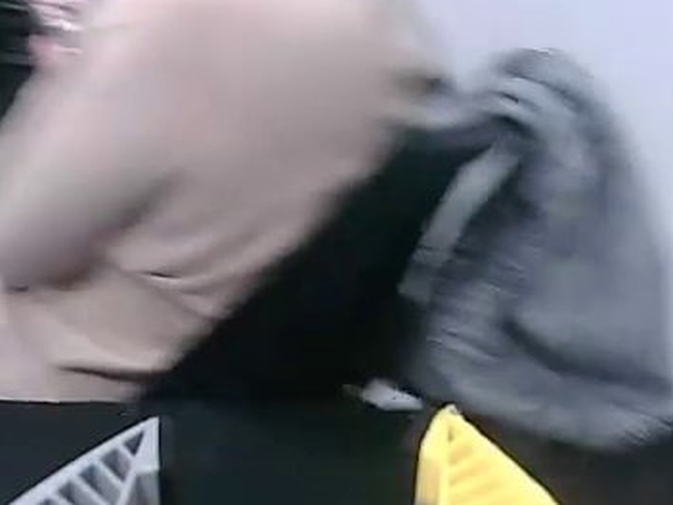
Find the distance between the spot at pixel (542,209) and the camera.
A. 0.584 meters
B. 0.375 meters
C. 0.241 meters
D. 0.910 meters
A
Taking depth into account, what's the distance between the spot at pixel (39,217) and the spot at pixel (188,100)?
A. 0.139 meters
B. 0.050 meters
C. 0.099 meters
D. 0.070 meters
A
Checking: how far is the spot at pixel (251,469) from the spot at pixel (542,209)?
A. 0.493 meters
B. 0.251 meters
B
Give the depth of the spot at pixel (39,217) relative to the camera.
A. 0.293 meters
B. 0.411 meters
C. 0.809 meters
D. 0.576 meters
D
